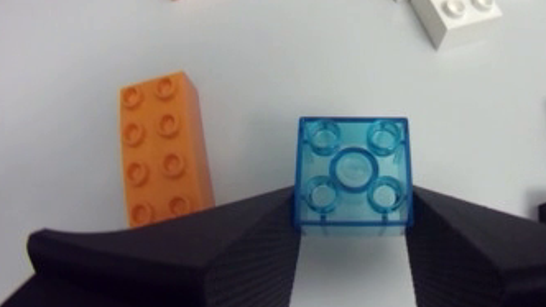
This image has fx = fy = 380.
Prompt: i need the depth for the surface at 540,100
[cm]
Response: 14.1

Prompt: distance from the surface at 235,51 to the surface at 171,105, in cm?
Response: 4.4

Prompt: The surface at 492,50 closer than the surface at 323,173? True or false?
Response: false

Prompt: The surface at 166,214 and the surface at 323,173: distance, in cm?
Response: 6.2

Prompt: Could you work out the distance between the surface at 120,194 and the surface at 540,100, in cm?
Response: 19.8

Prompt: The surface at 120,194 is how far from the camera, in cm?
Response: 15.9

